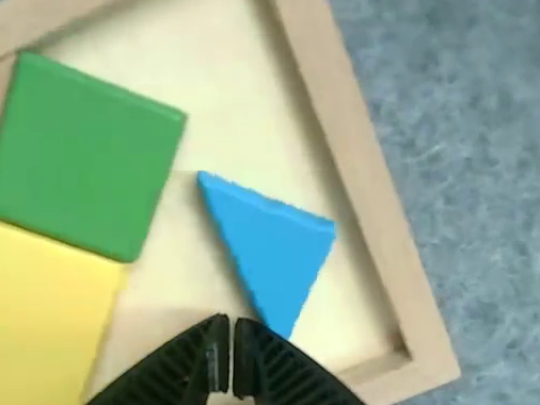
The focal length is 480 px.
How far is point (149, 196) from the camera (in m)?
0.104
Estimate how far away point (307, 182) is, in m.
0.111
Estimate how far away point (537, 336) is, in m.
0.125
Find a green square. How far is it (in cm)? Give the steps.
Position in the image: (83, 159)
Opposite edges: (49, 236), (104, 82)
Size in pixels = √((104 - 49)² + (236 - 82)²) = 164 px
Physical size ≈ 3.5 cm
Depth = focal length · physical size / size in pixels = 480 · 3.5 / 164 = 10.2 cm
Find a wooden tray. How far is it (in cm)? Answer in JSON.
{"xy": [367, 195], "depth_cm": 10.7}
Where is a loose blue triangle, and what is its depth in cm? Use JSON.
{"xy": [270, 249], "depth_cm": 10.8}
